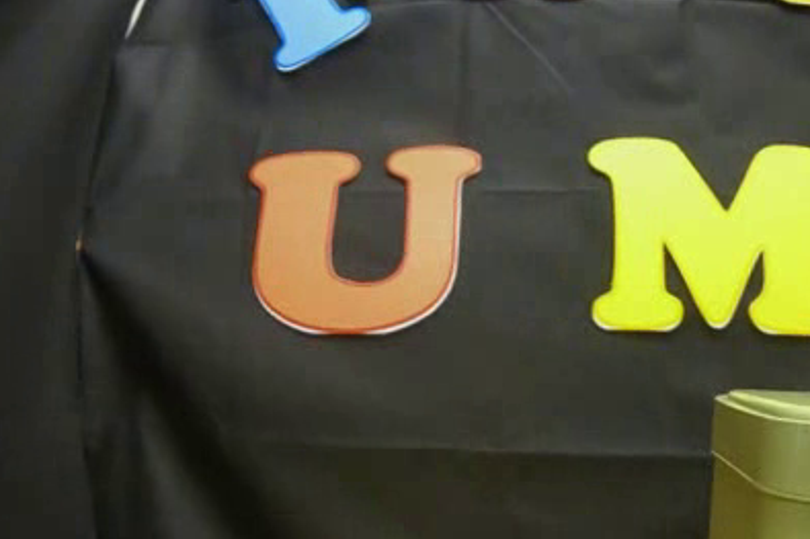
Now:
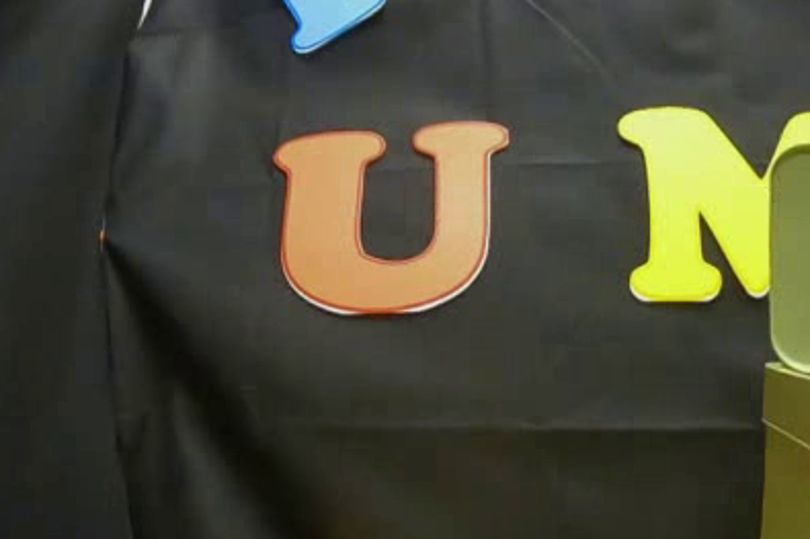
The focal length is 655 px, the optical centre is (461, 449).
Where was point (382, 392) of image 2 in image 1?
[346, 410]
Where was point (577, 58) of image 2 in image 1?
[552, 86]
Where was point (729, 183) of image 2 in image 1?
[694, 214]
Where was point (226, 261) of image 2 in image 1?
[199, 275]
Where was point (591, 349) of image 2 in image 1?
[552, 375]
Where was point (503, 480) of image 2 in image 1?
[462, 500]
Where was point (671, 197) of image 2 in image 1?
[637, 227]
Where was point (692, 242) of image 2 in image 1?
[655, 273]
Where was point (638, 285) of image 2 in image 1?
[601, 314]
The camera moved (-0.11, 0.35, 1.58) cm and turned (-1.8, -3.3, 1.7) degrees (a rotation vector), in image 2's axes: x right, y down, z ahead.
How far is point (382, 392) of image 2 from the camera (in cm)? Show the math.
Same point in image 1: (346, 410)
Lens distortion: too large to triangulate
Estimated depth ≈ 82.3 cm
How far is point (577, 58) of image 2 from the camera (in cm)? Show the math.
Same point in image 1: (552, 86)
Lens distortion: too large to triangulate
Estimated depth ≈ 76.1 cm
